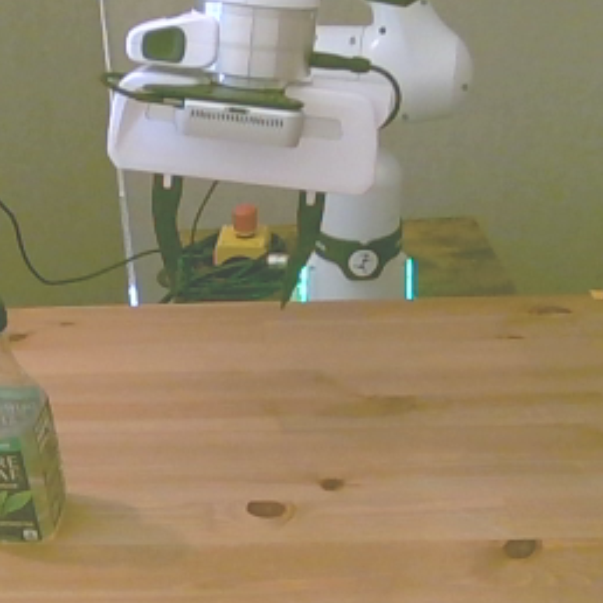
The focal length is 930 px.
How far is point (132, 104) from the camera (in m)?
0.67
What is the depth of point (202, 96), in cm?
66.1
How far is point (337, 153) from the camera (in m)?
0.67
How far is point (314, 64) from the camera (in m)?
0.65
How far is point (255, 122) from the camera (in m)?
0.67
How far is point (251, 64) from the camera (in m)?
0.62
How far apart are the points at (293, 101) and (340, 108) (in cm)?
3.3
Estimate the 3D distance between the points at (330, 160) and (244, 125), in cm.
6.7
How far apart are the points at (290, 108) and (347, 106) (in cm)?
3.9
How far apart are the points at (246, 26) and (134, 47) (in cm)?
8.1
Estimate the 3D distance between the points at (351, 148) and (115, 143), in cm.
17.2
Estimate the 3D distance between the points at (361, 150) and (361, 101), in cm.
3.4
